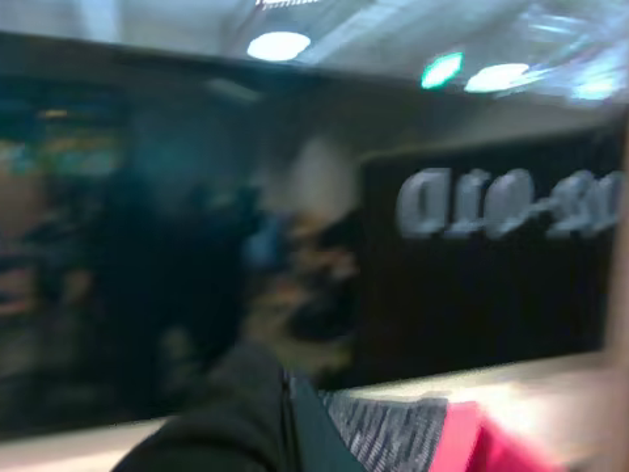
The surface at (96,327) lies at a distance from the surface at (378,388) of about 39.4cm.
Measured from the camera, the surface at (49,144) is 43.0cm away.
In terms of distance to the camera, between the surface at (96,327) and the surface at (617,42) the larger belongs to the surface at (617,42).
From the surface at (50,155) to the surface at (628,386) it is 94.1cm.
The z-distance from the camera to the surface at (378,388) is 62.6cm.
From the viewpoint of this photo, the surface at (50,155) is 43.2cm away.
